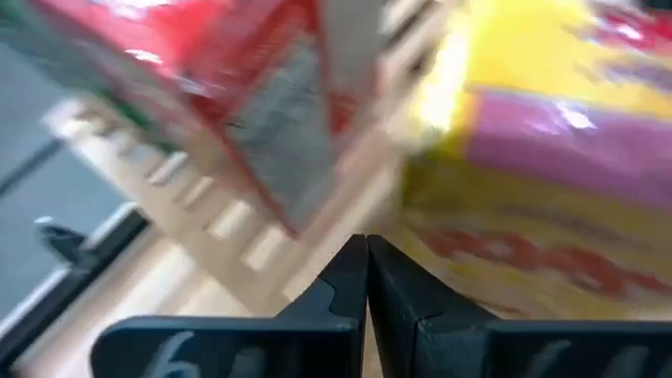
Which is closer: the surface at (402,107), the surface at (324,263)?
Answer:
surface at (324,263)
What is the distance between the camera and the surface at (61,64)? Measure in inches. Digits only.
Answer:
5.7
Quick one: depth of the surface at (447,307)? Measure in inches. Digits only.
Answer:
2.4
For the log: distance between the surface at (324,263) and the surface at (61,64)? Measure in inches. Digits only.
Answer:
5.8
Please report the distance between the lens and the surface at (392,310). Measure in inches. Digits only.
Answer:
2.9
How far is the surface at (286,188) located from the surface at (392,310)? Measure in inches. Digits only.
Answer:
2.9
